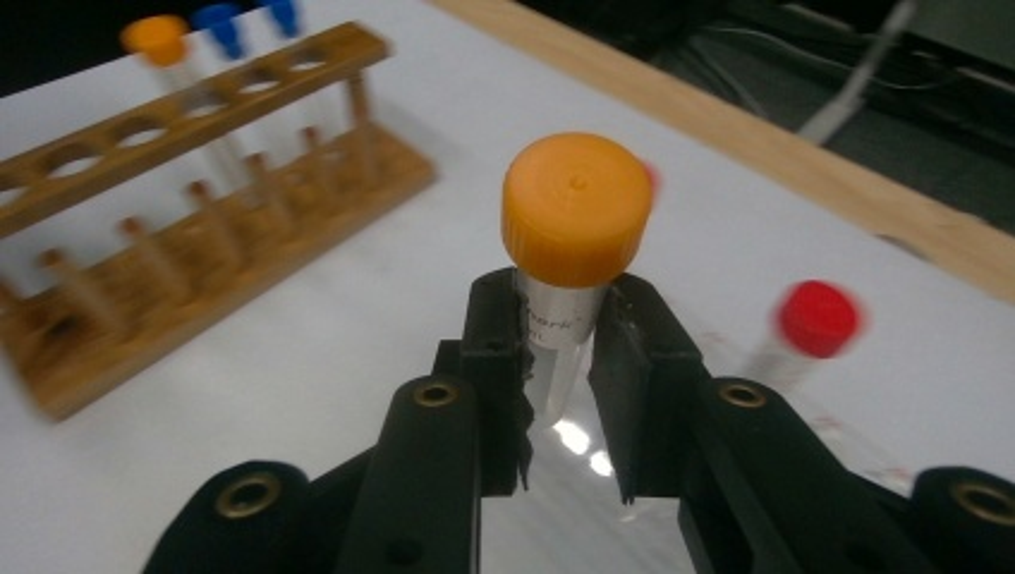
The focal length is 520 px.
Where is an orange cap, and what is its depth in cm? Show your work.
Location: (575, 180)
Opposite edges: (576, 135), (576, 285)
Size in pixels = 285 - 135 = 150 px
True size ~ 1.8 cm
Depth = focal length * true size / size in pixels = 520 * 1.8 / 150 = 6.2 cm
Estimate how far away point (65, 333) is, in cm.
25.2
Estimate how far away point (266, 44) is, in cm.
45.0
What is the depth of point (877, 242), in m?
0.336
